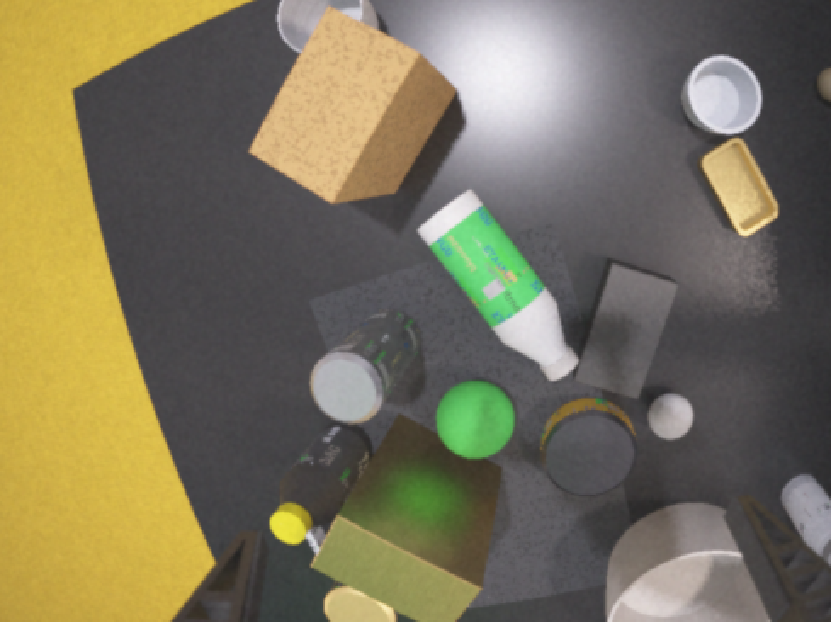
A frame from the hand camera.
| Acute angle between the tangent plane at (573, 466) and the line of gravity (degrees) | 90 |
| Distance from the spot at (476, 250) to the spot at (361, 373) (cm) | 13 |
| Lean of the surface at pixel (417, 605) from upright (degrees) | 90 |
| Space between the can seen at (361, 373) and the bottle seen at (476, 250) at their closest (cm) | 6 |
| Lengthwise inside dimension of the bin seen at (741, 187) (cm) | 7 |
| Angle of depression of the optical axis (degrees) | 72 |
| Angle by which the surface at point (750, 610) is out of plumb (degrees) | 3 |
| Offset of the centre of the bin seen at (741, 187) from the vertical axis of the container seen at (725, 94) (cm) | 7 |
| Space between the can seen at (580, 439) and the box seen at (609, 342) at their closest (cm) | 2 |
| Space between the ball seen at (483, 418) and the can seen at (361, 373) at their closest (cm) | 4 |
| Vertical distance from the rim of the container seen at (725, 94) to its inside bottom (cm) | 4 |
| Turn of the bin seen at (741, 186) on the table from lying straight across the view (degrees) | 55 |
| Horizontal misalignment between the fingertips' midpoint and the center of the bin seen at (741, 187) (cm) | 19 |
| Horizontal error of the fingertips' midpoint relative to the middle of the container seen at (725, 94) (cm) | 21 |
